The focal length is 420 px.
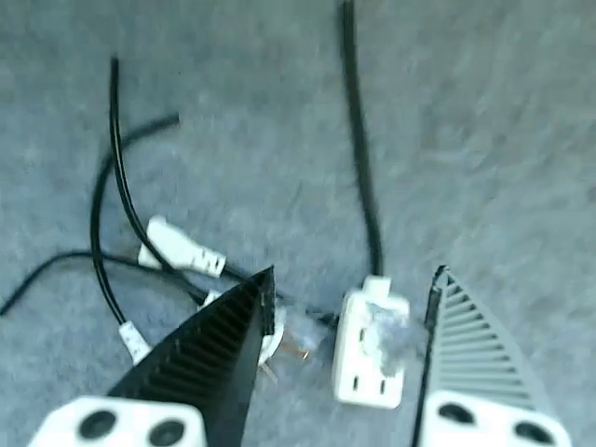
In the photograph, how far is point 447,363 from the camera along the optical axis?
0.289 ft

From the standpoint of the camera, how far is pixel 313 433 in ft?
0.707

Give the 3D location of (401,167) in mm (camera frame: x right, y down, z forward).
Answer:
(49, -27, 198)

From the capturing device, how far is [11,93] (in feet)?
0.671

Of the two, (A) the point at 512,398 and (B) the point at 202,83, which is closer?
(A) the point at 512,398

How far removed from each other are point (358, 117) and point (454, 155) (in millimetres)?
48

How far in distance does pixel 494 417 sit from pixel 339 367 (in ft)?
0.382

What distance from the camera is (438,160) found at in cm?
19.7

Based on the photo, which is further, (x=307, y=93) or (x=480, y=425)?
(x=307, y=93)

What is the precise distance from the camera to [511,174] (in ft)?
0.641

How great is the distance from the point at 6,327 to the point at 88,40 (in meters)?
0.150

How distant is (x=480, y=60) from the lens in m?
0.192

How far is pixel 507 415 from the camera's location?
7.3 centimetres

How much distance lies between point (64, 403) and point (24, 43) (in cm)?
18.3

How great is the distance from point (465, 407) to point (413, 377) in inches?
5.63

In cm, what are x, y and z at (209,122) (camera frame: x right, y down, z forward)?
(-4.2, -4.8, 20.1)

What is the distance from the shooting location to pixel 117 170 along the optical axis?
20.2 centimetres

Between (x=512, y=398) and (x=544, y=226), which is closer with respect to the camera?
(x=512, y=398)

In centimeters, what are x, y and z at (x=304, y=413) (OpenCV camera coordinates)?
(0.4, 9.6, 21.4)

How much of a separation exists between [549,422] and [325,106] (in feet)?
0.514

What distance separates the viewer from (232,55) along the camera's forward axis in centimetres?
19.8
